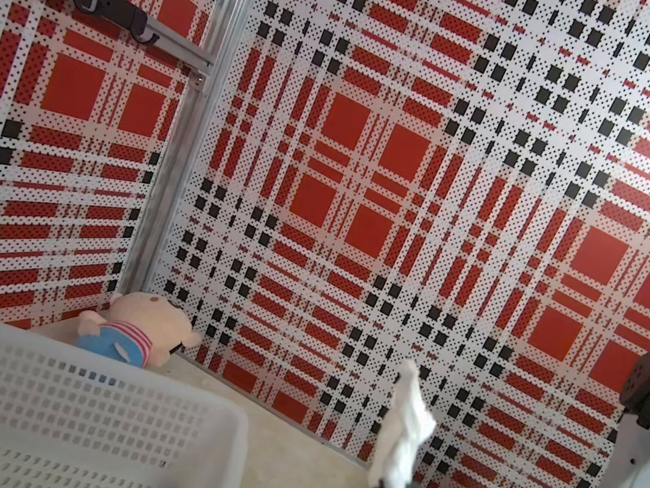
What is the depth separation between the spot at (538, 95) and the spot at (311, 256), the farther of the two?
about 5.5 in

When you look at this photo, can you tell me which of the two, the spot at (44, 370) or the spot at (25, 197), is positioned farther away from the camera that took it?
the spot at (25, 197)

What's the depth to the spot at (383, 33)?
about 27.6 in

